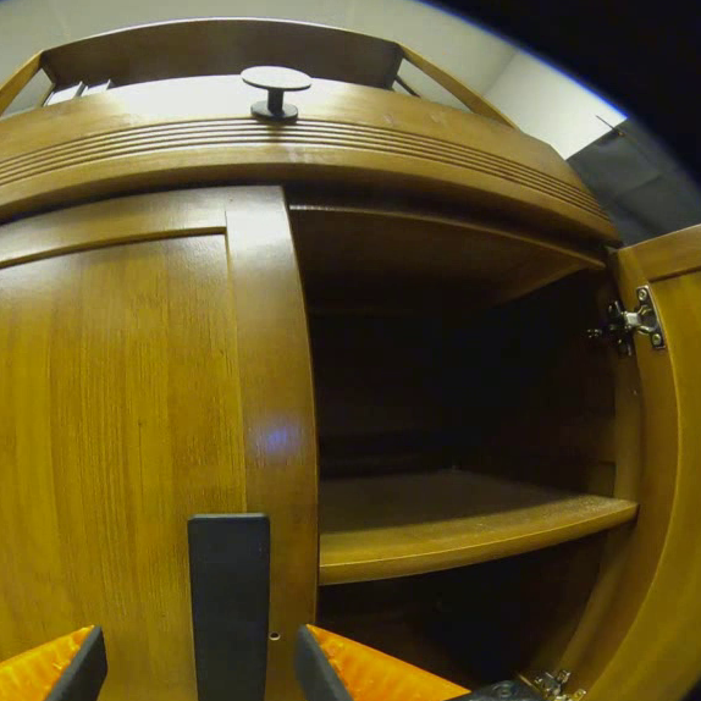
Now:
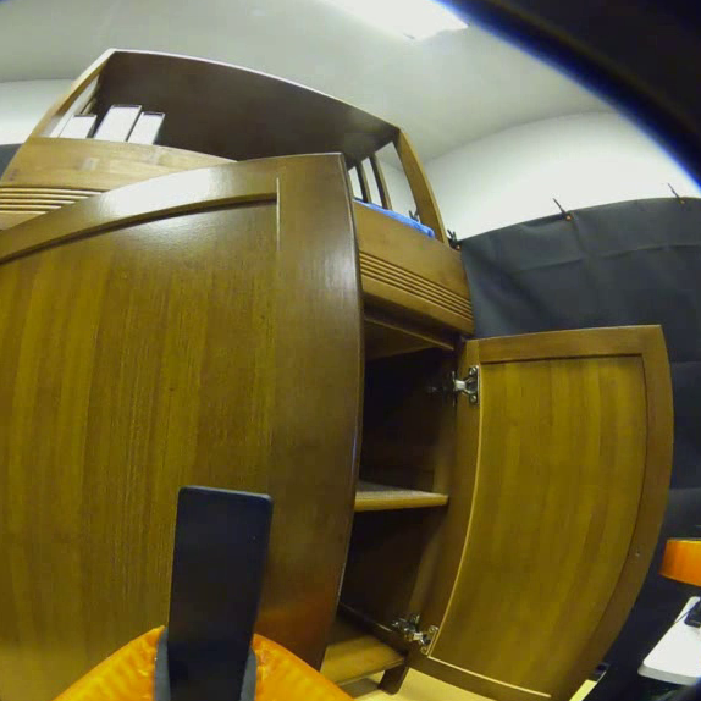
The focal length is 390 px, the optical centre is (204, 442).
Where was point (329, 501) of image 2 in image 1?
moved
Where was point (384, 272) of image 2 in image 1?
[460, 148]
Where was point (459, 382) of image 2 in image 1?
[630, 315]
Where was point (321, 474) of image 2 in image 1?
moved
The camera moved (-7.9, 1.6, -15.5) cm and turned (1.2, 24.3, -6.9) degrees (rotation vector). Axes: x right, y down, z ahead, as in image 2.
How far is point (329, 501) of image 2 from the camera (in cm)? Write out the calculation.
In image 1: it moved, so can't triangulate
Estimated depth ≈ 13.8 cm
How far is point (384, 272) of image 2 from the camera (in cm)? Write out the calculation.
In image 1: (460, 148)
Lens distortion: too large to triangulate
Estimated depth ≈ 35.5 cm
